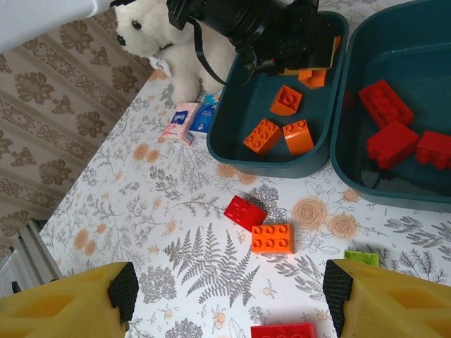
Looking at the gripper, is the red lego at x=242, y=211 off to its left or its right?
right
How much space is there between your fingertips and the teal tray at x=243, y=105?
approx. 364 mm
L/R offset to the orange brick at x=270, y=239 from the tips?
51 mm to the right
How far must you still advance to be level with the orange brick at x=270, y=239?
approx. 190 mm
